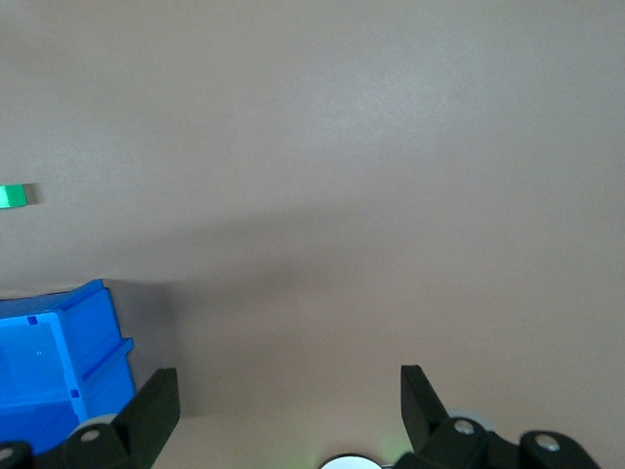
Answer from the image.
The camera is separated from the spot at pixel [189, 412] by 70.2 centimetres.
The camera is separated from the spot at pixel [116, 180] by 61.2 centimetres.
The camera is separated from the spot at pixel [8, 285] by 66.4 centimetres.
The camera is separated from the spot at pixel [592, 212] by 58.5 centimetres.
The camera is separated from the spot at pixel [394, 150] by 58.0 centimetres.
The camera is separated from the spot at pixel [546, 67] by 54.3 centimetres.
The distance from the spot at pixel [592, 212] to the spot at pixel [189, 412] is 77.0 centimetres.
